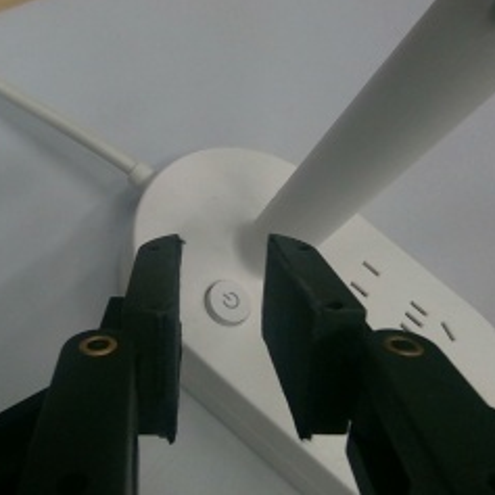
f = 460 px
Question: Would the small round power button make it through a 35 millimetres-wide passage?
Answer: yes

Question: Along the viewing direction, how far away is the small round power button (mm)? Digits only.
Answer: 152

